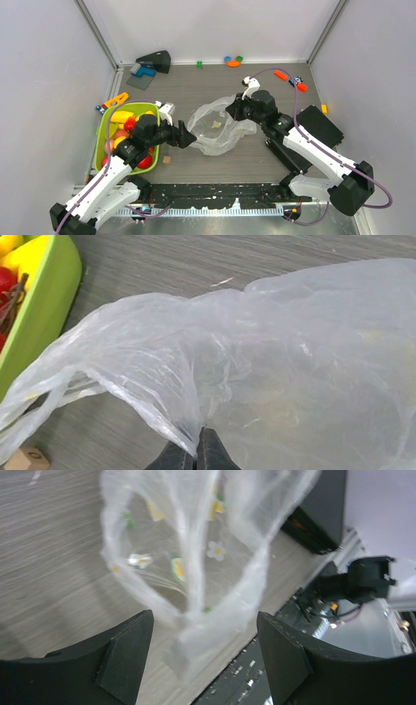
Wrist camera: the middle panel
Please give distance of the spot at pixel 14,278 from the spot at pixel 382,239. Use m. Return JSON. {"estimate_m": 0.402}
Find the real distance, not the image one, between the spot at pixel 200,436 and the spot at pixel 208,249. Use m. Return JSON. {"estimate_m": 0.349}
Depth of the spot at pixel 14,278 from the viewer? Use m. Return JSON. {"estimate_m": 0.482}
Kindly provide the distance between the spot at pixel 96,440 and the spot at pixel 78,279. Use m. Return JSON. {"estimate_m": 0.199}
